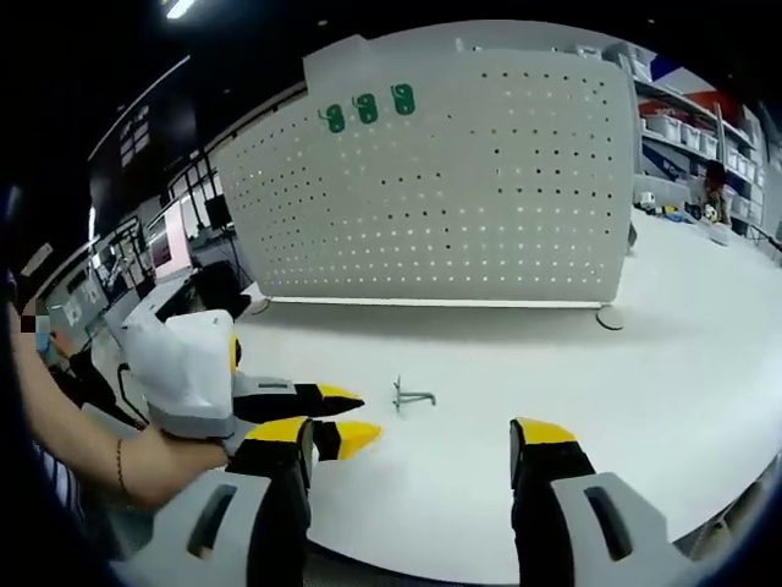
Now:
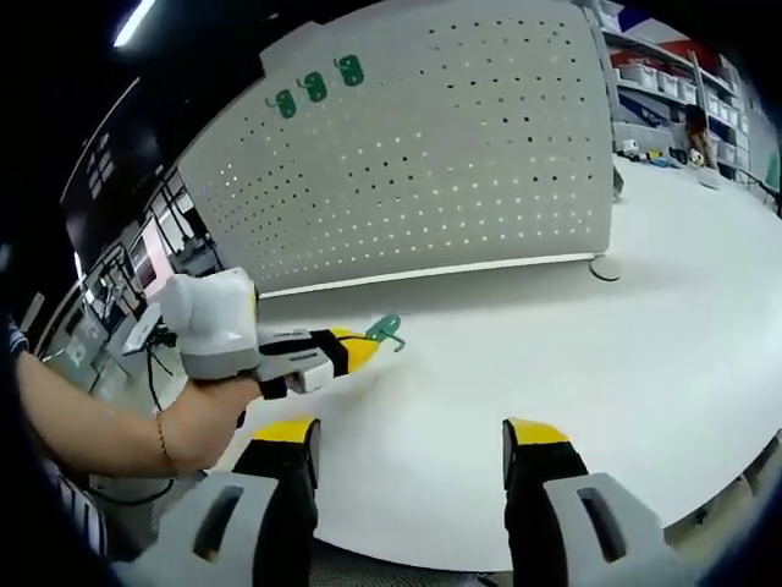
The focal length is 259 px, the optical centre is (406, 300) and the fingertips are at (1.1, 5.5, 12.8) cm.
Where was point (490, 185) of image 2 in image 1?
[513, 229]
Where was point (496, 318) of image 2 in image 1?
[503, 354]
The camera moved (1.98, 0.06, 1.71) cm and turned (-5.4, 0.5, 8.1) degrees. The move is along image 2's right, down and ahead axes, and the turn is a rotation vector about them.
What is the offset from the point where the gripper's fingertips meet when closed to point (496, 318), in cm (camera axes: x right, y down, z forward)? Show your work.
Match in image 1: (503, 354)
Lens distortion: small
With the camera's turn undone = (503, 354) rotated by (5.4, -0.5, -8.1) degrees = (504, 315)
Shift in x = 504 - 496 = 8 px, too small to triangulate
Estimated depth ≈ 29.2 cm
Right of the camera ≈ 10.6 cm
Down from the camera ≈ 2.1 cm
Offset = (right, down, depth) - fingertips = (10.6, 2.1, 29.2) - (1.1, 5.5, 12.8) = (9.5, -3.4, 16.4) cm
Would closing now pinch that exact spot? no
